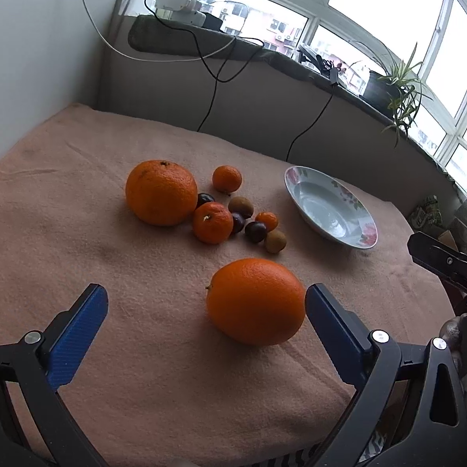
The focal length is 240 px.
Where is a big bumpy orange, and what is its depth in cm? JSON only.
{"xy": [162, 191], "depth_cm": 21.3}
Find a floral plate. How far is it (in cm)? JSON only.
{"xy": [326, 204], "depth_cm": 37.7}
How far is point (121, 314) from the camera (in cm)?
16.1
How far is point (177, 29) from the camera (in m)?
0.385
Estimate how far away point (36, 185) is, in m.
0.220
